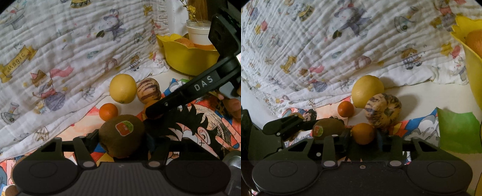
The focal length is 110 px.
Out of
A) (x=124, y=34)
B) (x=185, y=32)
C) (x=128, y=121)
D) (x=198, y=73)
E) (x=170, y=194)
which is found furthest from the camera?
(x=185, y=32)

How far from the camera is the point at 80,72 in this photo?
183mm

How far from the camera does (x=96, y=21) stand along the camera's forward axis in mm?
151

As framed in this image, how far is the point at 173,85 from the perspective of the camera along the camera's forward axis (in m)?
0.235

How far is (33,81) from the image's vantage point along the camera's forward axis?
128mm

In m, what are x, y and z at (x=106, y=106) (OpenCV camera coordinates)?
(-0.026, 0.003, 0.194)

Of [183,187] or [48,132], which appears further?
[48,132]

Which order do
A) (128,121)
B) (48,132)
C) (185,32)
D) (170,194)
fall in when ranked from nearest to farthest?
(170,194)
(128,121)
(48,132)
(185,32)

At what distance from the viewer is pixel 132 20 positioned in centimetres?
19.5

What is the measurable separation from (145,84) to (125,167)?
0.538ft

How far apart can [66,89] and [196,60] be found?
299mm

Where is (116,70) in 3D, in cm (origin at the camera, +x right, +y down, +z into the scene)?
(-1.3, -7.6, 24.4)

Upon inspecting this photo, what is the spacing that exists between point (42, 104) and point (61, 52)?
0.091m

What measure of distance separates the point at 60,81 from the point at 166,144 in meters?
0.175

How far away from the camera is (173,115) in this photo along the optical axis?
186mm

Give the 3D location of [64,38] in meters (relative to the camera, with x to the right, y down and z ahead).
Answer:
(-0.089, -0.102, 0.133)

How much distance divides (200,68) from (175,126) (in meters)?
0.188

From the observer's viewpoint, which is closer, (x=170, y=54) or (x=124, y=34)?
(x=124, y=34)

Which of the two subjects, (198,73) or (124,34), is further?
(198,73)

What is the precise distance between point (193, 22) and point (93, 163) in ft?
1.151

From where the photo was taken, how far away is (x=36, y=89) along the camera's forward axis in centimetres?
13.6

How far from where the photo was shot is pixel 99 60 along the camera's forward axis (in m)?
0.196

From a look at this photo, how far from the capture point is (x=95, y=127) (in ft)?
0.625
